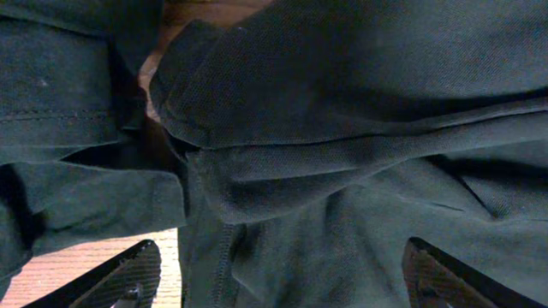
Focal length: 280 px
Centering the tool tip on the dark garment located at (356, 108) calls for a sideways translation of 0.037 meters right.
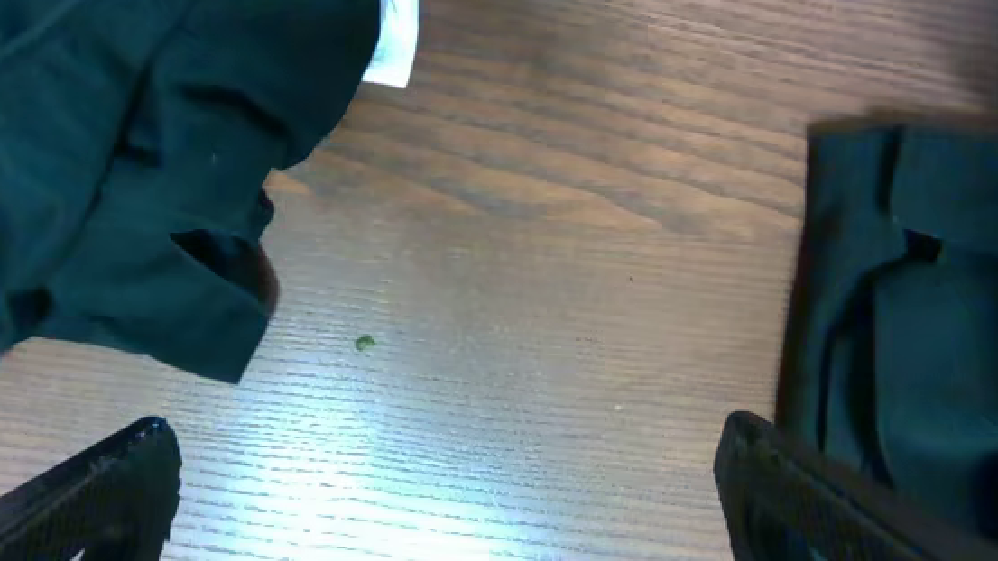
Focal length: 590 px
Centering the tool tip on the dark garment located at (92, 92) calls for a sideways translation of 0.119 meters left.
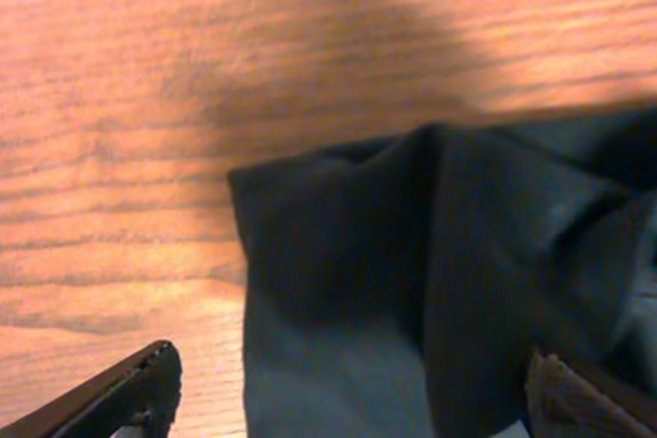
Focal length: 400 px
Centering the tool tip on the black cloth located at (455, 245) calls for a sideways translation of 0.032 meters right.
